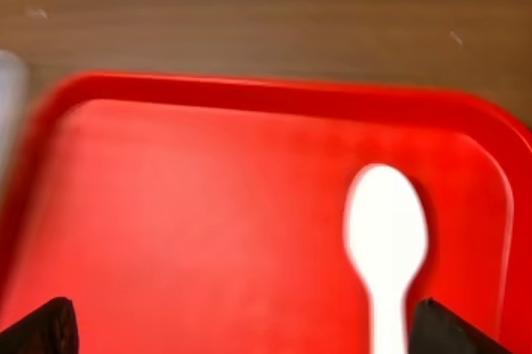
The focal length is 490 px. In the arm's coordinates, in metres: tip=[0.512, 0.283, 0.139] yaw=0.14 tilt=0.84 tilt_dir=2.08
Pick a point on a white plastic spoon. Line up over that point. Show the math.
White plastic spoon: pixel (386, 233)
Spot straight below the gripper: (360, 318)
Error right in the picture ≈ 0.016 m
Error up in the picture ≈ 0.036 m
Picture right, in the arm's axes = (cos(yaw), sin(yaw)) = (cos(0.14), sin(0.14)) = (0.990, 0.140)
Picture up, in the arm's axes = (-sin(yaw), cos(yaw)) = (-0.140, 0.990)
Move = error right × picture right + error up × picture up = 0.016 × (0.990, 0.140) + 0.036 × (-0.140, 0.990) = (0.011, 0.038) m
Goal = tip + move = (0.512, 0.283) + (0.011, 0.038) = (0.523, 0.321) m
Distance to move = √(0.011² + 0.038²) = 0.040 m
Lined up already (within 0.02 m)? 0.040 ≥ 0.02, so no
